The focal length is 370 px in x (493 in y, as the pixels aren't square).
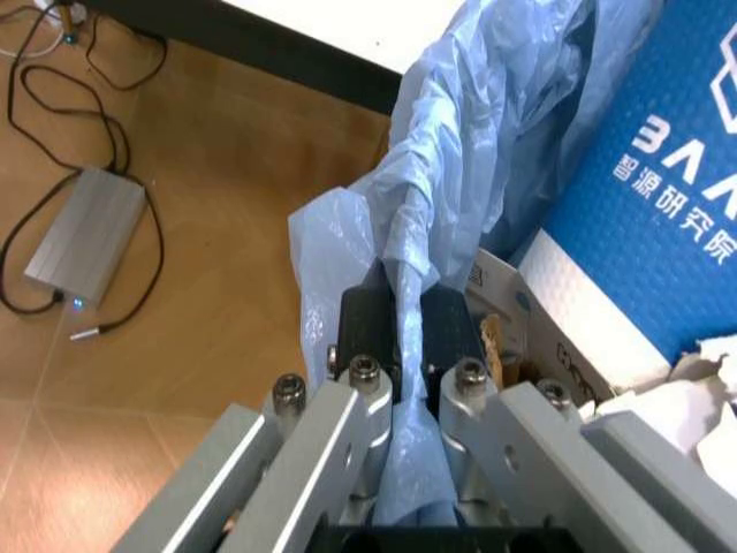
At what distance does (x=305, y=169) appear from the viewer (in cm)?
118.2

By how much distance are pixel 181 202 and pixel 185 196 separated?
0.062 feet

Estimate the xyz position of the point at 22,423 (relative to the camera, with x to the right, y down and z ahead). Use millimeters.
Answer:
(-642, 200, 692)

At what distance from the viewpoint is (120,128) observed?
0.993 meters

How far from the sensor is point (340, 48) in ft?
0.838

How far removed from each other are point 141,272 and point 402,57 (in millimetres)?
824

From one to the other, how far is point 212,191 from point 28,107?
45.3cm

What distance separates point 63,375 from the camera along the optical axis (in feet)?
2.435

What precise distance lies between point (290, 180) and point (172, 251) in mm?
380

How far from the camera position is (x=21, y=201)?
0.833m

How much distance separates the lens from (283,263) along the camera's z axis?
1026mm

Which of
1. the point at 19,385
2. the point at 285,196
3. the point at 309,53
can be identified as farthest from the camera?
the point at 285,196

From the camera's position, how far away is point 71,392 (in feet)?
2.416

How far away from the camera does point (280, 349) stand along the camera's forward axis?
0.931 m

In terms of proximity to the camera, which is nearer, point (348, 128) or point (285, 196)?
point (285, 196)

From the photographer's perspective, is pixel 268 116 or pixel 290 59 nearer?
pixel 290 59

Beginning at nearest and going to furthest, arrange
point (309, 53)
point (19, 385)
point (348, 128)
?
point (309, 53) → point (19, 385) → point (348, 128)

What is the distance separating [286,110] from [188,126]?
0.317 metres

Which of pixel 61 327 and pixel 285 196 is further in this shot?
pixel 285 196

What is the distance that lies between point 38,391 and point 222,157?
1.985 feet

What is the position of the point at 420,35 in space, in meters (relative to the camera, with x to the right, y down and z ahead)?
(0.044, -0.146, 0.296)

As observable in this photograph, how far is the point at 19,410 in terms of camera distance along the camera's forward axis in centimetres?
69.6

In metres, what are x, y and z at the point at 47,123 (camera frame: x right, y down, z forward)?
(-0.794, -0.293, 0.921)
